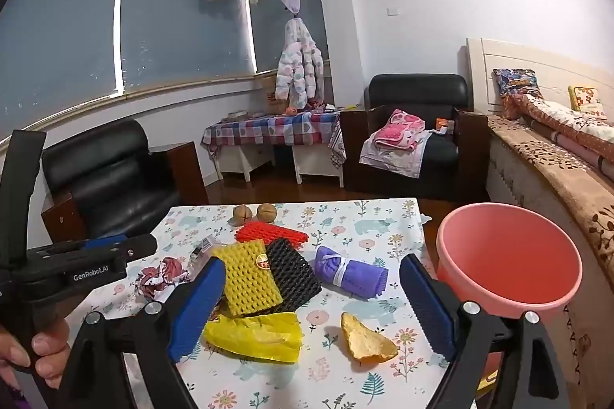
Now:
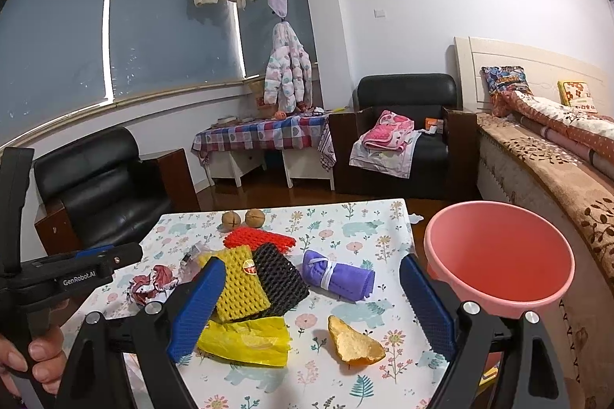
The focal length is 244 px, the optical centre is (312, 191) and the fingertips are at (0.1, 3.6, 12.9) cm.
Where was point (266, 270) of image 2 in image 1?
[279, 265]
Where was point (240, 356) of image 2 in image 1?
[251, 351]
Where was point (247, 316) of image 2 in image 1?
[259, 311]
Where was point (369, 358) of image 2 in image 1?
[382, 356]
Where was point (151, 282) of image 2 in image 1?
[160, 274]
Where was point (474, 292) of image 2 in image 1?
[485, 293]
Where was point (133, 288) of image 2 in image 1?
[141, 280]
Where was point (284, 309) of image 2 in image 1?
[295, 305]
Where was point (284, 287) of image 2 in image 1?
[297, 283]
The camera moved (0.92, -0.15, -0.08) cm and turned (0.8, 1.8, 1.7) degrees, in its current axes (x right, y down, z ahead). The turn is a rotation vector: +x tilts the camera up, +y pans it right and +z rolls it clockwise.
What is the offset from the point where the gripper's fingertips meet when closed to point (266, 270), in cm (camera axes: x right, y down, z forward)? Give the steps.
Match in image 1: (279, 265)
Lens distortion: small
With the camera's turn undone = (279, 265) rotated by (-0.8, -1.8, -1.7) degrees = (273, 270)
Disparity in x = 273 - 266 = 7 px, too small to triangulate
Estimated depth ≈ 26.9 cm
Right of the camera ≈ -5.3 cm
Down from the camera ≈ 9.2 cm
From the fingertips = (right, down, depth) - fingertips = (-5.3, 9.2, 26.9) - (0.1, 3.6, 12.9) = (-5.4, 5.6, 14.0) cm
Between the fingers? no
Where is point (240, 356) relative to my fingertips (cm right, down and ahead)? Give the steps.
Match in image 1: (251, 351)
Lens distortion: too large to triangulate
Estimated depth ≈ 17.9 cm
Right of the camera ≈ -6.6 cm
Down from the camera ≈ 15.2 cm
From the fingertips = (right, down, depth) - fingertips = (-6.6, 15.2, 17.9) - (0.1, 3.6, 12.9) = (-6.7, 11.6, 5.0) cm
Between the fingers? no
